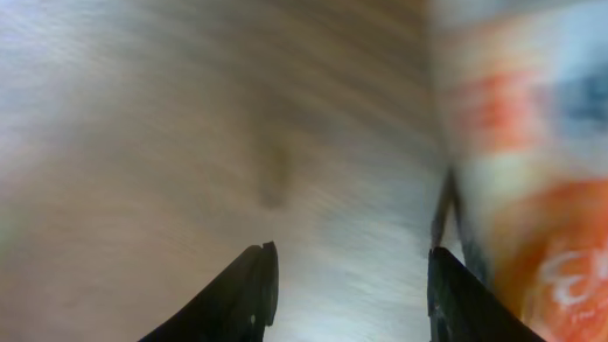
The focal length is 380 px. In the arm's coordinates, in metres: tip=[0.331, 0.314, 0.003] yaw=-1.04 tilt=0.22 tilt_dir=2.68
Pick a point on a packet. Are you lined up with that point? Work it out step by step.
Packet: at (577, 34)
Going straight down, the gripper lands at: (348, 239)
Offset right in the image ~ 0.038 m
Offset up in the image ~ 0.061 m
Image right, in the arm's axes = (cos(yaw), sin(yaw)) = (cos(-1.04), sin(-1.04)) = (0.506, -0.862)
Image up, in the arm's axes = (-sin(yaw), cos(yaw)) = (0.862, 0.506)
Move = offset right * image right + offset up * image up = 0.038 * (0.506, -0.862) + 0.061 * (0.862, 0.506) = (0.072, -0.002) m
New position = tip + move = (0.331, 0.314) + (0.072, -0.002) = (0.403, 0.312) m
Length of the move = sqrt(0.072**2 + (-0.002)**2) = 0.072 m
Lined up (within 0.02 m)? 0.072 >= 0.02, so no
